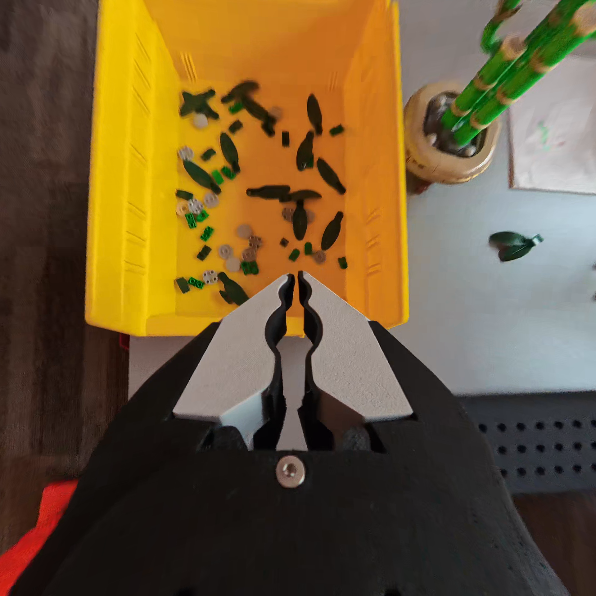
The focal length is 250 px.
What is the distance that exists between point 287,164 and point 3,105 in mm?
1410

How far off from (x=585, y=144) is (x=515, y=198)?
0.119 metres

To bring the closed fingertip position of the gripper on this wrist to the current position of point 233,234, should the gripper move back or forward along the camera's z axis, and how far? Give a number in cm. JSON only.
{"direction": "forward", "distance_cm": 11.6}

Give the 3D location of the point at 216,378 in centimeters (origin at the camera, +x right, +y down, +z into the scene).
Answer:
(-2.4, 2.4, 7.4)

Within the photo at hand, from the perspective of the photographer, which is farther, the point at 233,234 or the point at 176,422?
the point at 233,234

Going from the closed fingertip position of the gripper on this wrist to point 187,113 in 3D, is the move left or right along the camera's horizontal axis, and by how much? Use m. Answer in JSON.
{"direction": "left", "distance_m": 0.118}

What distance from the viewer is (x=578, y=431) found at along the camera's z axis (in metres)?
0.267

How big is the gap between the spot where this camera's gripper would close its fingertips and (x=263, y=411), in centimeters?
9.4

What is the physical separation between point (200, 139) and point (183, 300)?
177 mm

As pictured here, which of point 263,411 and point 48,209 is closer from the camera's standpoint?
point 263,411

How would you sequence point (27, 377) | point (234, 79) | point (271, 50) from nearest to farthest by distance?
point (271, 50) < point (234, 79) < point (27, 377)

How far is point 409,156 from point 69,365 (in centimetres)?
121.6

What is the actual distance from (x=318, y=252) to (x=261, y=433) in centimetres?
19.8

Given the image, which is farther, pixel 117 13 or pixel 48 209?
pixel 48 209

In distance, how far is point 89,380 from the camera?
91.4 centimetres

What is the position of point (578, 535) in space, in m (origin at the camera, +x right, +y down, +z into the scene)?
(0.336, 0.285, 0.299)

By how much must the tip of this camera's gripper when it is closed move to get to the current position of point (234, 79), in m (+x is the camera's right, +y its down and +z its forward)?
(-0.071, -0.229, 0.126)

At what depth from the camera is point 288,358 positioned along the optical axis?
0.883 feet

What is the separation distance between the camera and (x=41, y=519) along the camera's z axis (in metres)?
0.827

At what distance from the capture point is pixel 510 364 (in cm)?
28.8

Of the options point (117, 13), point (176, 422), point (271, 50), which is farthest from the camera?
point (271, 50)

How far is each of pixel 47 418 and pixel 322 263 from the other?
1.208 metres

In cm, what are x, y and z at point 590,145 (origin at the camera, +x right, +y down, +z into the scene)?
(36.2, -18.9, 31.0)

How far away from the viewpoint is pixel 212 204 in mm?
267

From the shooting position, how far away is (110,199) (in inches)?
6.94

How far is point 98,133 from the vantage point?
0.167 meters

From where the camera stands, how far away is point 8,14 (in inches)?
37.97
